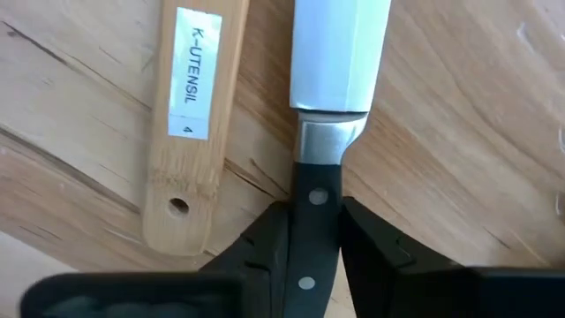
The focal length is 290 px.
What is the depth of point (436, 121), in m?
0.095
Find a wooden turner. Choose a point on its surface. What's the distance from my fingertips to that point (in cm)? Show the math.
Where the fingertips would meet: at (316, 207), depth ≈ 10.9 cm
Wooden turner: at (196, 105), depth ≈ 8.4 cm
Ahead = object depth - fingertip depth = 8.4 - 10.9 = -2.5 cm
Right of the fingertips ≈ -3.7 cm
Down from the fingertips ≈ -3.4 cm
Total distance = √(ahead² + right² + down²) = √((-2.5)² + (-3.7)² + (-3.4)²) = 5.6 cm
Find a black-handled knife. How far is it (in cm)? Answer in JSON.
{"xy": [335, 53], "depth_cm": 7.8}
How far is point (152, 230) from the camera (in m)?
0.099
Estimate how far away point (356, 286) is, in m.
0.082
